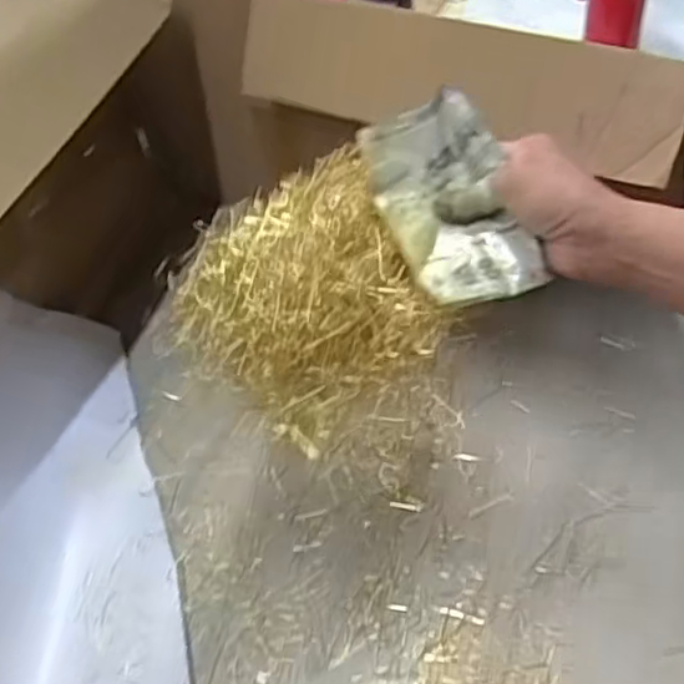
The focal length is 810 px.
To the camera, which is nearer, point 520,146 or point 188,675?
point 520,146

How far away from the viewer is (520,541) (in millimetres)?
609

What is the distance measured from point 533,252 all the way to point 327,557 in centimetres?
28.7

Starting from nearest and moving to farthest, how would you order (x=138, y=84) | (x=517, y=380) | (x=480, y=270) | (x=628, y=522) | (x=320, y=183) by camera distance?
(x=480, y=270)
(x=320, y=183)
(x=628, y=522)
(x=517, y=380)
(x=138, y=84)

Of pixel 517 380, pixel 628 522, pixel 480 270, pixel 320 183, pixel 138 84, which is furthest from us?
pixel 138 84

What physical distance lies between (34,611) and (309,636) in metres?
0.196

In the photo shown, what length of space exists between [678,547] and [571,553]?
0.256ft

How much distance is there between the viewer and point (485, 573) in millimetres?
597

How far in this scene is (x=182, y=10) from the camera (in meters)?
0.738

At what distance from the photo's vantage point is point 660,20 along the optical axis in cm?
112.0

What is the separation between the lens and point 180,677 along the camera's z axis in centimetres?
58.4

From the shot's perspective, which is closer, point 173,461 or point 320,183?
point 320,183

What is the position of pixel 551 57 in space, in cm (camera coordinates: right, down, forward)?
(16.1, -21.9, 60.2)

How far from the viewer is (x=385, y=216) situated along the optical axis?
1.643 ft

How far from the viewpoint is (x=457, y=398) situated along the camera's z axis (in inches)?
27.26

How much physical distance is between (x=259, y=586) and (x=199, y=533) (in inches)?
2.72

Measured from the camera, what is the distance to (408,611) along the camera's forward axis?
58.7 centimetres

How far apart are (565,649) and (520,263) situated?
26.9 cm

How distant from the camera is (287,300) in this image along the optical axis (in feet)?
1.584

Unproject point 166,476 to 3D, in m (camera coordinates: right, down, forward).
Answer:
(-0.142, 0.109, 0.696)

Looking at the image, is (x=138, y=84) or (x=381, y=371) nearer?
(x=381, y=371)

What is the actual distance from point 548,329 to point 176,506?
35.1 centimetres

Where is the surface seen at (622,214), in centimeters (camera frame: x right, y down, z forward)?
(16.0, -7.2, 44.6)
